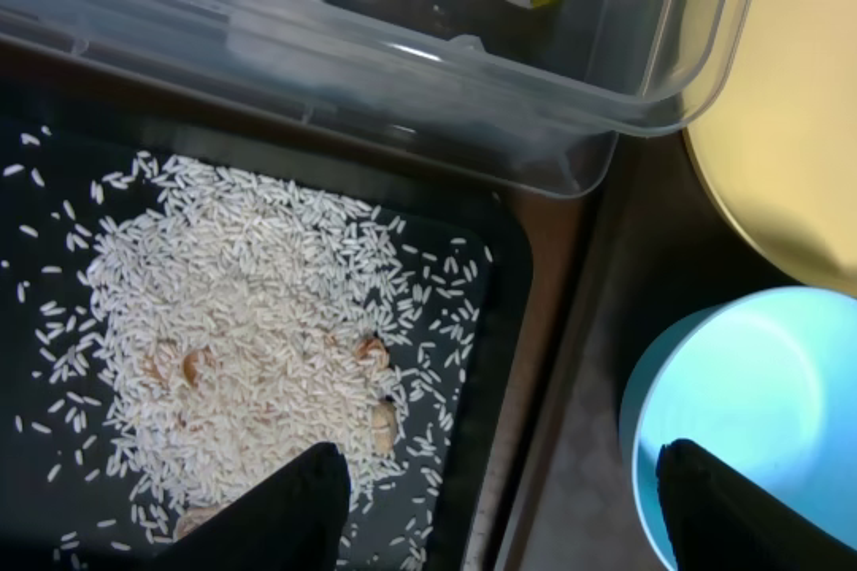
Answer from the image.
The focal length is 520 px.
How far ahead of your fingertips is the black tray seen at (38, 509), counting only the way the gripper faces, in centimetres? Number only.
6.6
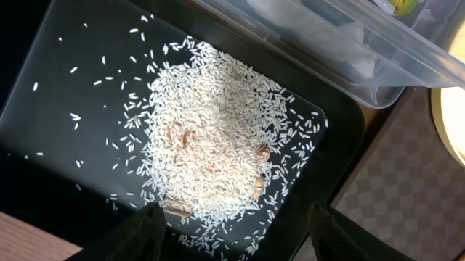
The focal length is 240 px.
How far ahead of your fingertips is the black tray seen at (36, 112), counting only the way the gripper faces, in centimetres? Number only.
11.0
